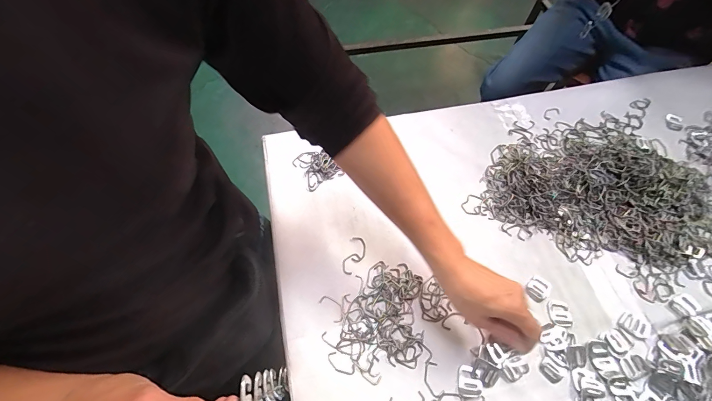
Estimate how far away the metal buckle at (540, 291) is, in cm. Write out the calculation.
Endpoints: (528, 282), (549, 296)
Physical span ≈ 3.5 cm
Span in the image = √((549 - 528)² + (296 - 282)²) = 25 px
Focal length ≈ 330 px
Depth = focal length · physical span / span in the image = 330 · 3.5 / 25 = 46.2 cm
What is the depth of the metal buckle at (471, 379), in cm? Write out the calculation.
Endpoints: (470, 365), (470, 398)
Physical span ≈ 3.9 cm
Span in the image = 398 - 365 = 33 px
Depth = focal length · physical span / span in the image = 330 · 3.9 / 33 = 39.0 cm
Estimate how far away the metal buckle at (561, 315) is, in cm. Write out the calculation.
Endpoints: (560, 301), (560, 326)
Physical span ≈ 3.3 cm
Span in the image = 326 - 301 = 25 px
Depth = focal length · physical span / span in the image = 330 · 3.3 / 25 = 43.6 cm
